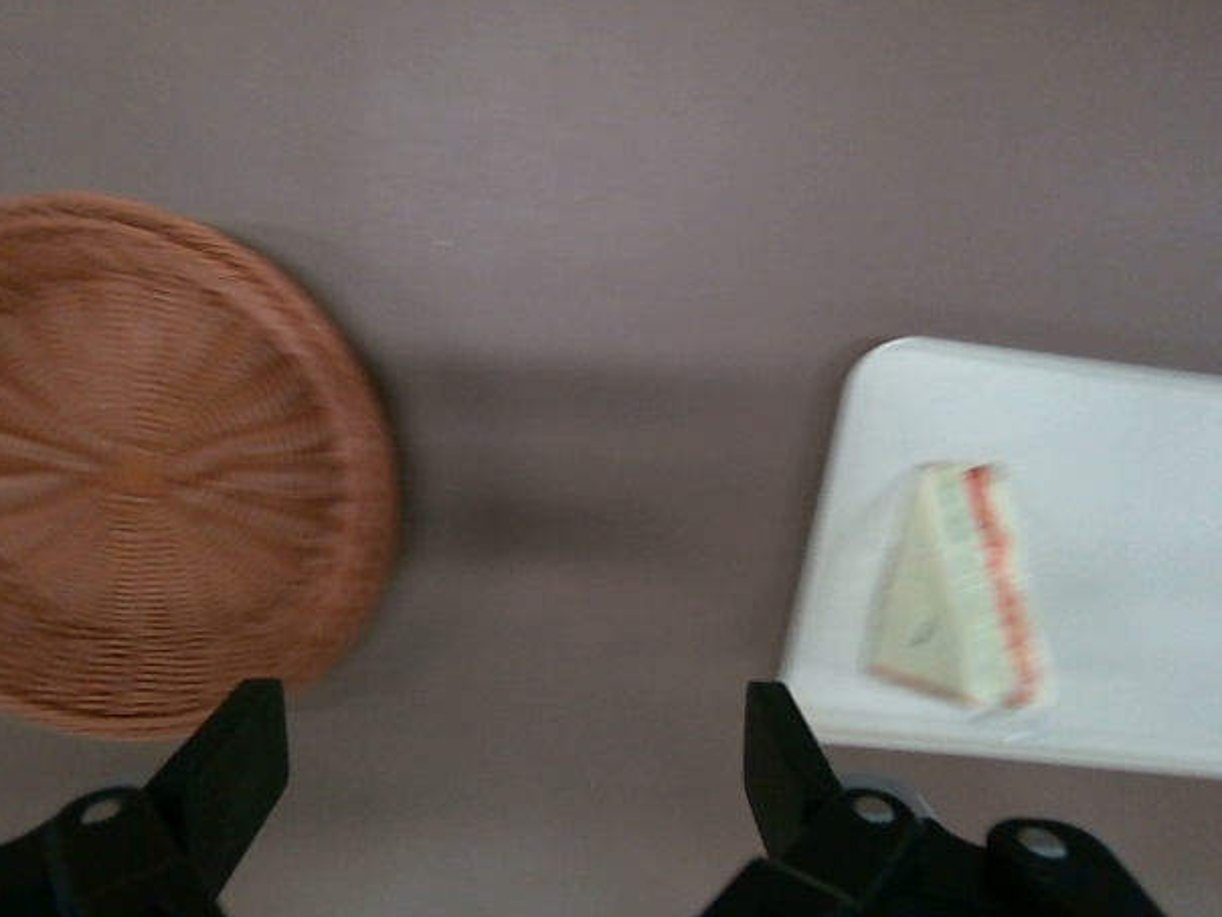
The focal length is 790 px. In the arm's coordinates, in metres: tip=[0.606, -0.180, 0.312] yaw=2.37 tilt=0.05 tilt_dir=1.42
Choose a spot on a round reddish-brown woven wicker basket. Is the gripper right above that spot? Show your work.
Round reddish-brown woven wicker basket: at (162, 456)
Spot straight below the gripper: (539, 422)
Offset right in the image ≈ -0.214 m
Offset up in the image ≈ -0.013 m
Image right, in the arm's axes = (cos(yaw), sin(yaw)) = (cos(2.37), sin(2.37)) = (-0.717, 0.697)
Image up, in the arm's axes = (-sin(yaw), cos(yaw)) = (-0.697, -0.717)
Move = offset right × image right + offset up × image up = -0.214 × (-0.717, 0.697) + (-0.013) × (-0.697, -0.717) = (0.162, -0.140) m
Target = tip + move = (0.606, -0.180) + (0.162, -0.140) = (0.768, -0.320) m
Distance to move = √(0.162² + (-0.140)²) = 0.214 m
Lined up (within 0.02 m)? 0.214 ≥ 0.02, so no
